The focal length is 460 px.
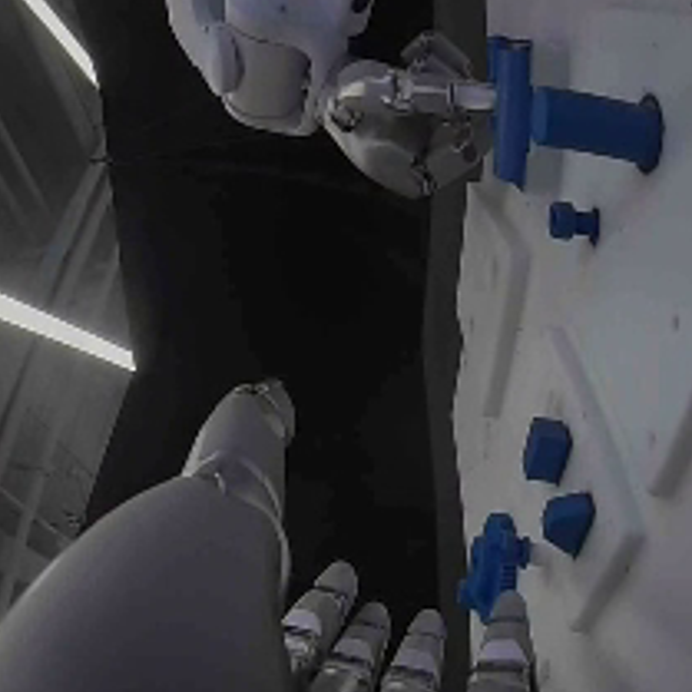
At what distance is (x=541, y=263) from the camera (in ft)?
0.819

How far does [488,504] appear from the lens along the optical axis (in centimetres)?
33.8

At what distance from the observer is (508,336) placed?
0.972 ft

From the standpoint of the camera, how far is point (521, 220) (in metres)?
0.281

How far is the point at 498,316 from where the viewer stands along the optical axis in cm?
30.0
